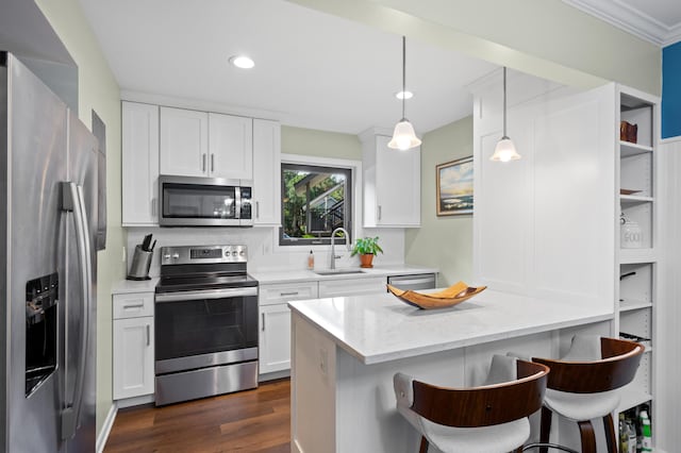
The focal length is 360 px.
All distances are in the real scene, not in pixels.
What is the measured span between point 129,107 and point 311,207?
1975mm

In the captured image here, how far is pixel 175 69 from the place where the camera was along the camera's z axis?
2.49 meters

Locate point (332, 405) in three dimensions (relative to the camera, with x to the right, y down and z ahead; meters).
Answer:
(-0.03, 0.74, 1.46)

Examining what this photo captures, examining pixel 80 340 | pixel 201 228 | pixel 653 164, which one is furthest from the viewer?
pixel 201 228

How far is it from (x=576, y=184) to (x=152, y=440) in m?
3.02

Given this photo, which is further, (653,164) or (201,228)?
(201,228)

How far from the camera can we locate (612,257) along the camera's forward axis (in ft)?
6.19

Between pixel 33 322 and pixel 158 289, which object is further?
pixel 158 289

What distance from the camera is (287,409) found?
2650mm

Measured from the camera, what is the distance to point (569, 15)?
5.84ft

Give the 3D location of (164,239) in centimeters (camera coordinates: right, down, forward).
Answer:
(-161, 12, 327)

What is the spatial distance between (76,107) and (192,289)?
1.52m

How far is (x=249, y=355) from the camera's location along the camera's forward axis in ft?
9.77

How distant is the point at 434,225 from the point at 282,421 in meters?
2.44

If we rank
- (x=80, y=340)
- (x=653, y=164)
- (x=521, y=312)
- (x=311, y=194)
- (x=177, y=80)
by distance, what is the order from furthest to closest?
1. (x=311, y=194)
2. (x=177, y=80)
3. (x=653, y=164)
4. (x=521, y=312)
5. (x=80, y=340)

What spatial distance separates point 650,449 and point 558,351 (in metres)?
0.82

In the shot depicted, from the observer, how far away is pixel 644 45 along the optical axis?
6.87ft

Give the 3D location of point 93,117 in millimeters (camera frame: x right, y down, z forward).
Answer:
(-1400, -617, 2020)

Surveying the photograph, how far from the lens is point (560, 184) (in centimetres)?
213

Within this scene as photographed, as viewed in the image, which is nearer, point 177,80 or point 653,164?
point 653,164

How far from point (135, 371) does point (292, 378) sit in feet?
4.66

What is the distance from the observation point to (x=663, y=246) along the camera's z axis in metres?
2.12

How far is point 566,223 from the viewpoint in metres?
2.10
